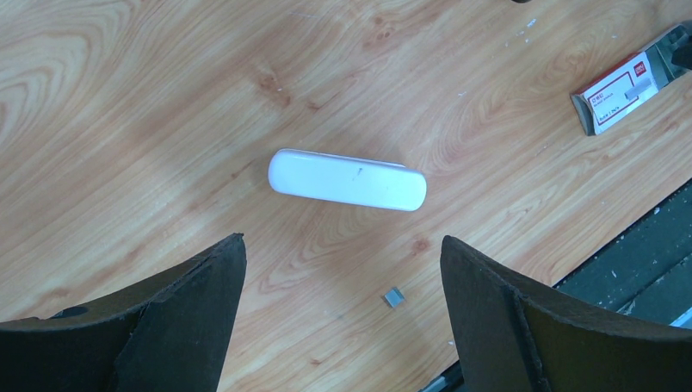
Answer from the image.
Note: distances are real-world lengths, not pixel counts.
Prompt: Find the distance between the point at (429, 343) and the point at (135, 334). Roughly is fine.
Response: ~30 centimetres

Prompt: distance from the point at (173, 324) to the point at (31, 40)? Roughly is fine.
Response: ~25 centimetres

Prompt: What depth would a depth sensor at the camera report for the point at (500, 226)? Roughly is fine.
Response: ~32 centimetres

Prompt: Does the point at (31, 40) lie farther from the camera than the point at (228, 313)?
Response: yes

Prompt: How far is the point at (135, 334) from me, looking through this camera? Roughly is fine.
Response: ~7 centimetres

